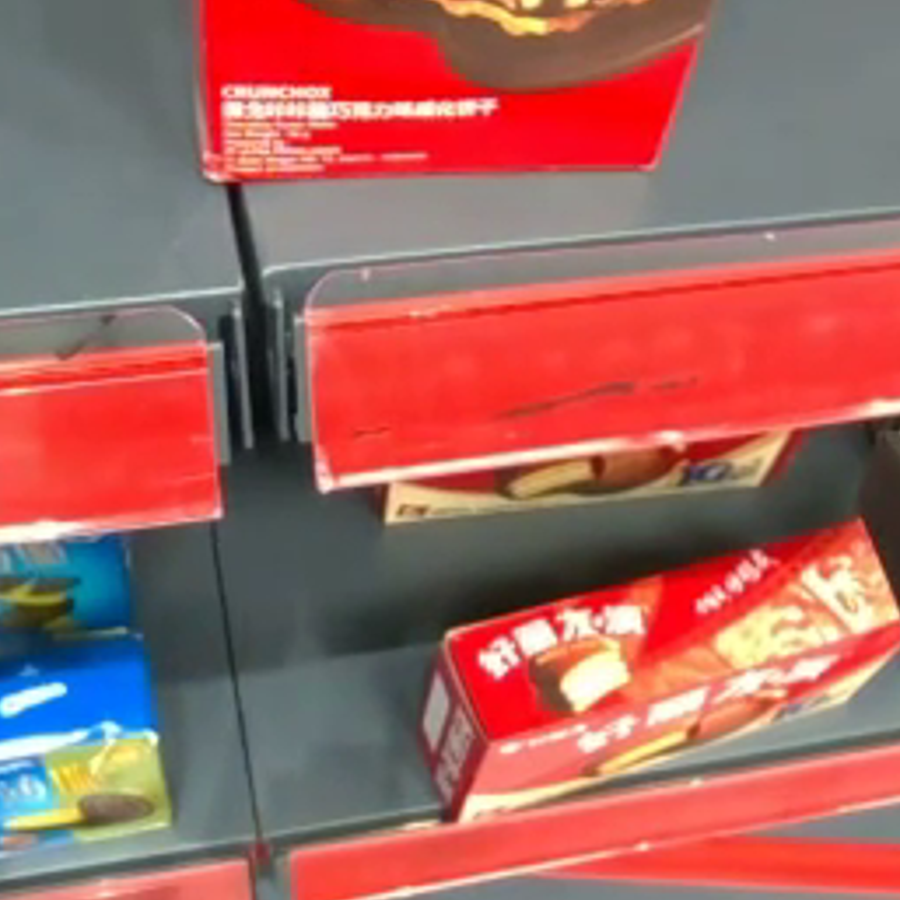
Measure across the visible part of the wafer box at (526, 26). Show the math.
True size: about 9.9 cm
Edges: (197, 26), (705, 26)
Size in pixels = 705 - 197 = 508 px
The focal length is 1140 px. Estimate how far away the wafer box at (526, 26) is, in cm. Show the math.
Depth = focal length * true size / size in pixels = 1140 * 9.9 / 508 = 22.2 cm
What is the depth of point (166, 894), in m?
0.62
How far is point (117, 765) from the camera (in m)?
0.52
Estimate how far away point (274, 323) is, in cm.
23.7
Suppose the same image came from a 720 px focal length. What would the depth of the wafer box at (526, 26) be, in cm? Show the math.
Depth = focal length * true size / size in pixels = 720 * 9.9 / 508 = 14.0 cm
